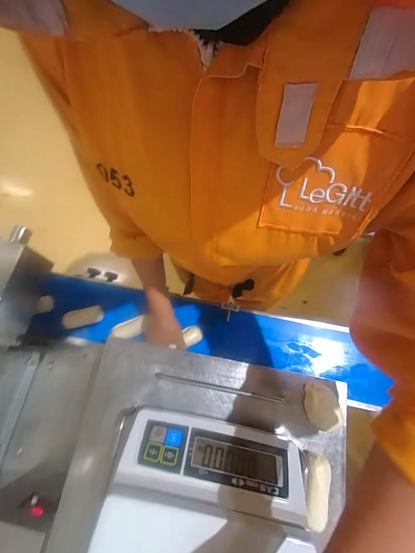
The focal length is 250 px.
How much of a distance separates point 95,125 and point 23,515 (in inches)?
25.04

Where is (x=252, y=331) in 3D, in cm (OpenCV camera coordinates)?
(10.9, 13.2, 60.2)

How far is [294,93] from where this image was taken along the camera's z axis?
15.2 centimetres

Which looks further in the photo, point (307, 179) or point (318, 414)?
point (318, 414)

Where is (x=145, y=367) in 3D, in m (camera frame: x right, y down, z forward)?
(-0.106, 0.156, 0.431)

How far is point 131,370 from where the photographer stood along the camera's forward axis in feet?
1.403

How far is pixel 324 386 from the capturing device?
434mm

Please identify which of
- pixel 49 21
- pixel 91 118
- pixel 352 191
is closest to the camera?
pixel 49 21

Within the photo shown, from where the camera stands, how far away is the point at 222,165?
0.198 metres

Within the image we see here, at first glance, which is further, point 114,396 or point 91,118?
point 114,396

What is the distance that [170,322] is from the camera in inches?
20.81

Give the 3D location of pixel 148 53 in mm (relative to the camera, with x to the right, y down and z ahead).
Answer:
(-39, -148, 166)

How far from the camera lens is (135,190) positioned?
0.256 meters

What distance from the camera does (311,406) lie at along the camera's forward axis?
437 millimetres

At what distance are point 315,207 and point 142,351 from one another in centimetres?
36.2

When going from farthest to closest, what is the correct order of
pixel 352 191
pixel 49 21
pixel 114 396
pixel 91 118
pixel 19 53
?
pixel 19 53 → pixel 114 396 → pixel 91 118 → pixel 352 191 → pixel 49 21

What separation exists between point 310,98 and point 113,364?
0.442 metres

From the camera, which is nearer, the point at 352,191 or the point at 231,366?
the point at 352,191

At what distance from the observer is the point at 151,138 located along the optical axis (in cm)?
20.8

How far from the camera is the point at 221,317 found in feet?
2.101

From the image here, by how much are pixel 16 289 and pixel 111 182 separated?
15.31 inches

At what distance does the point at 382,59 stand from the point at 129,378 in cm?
46.6

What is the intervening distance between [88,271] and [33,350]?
24.6cm
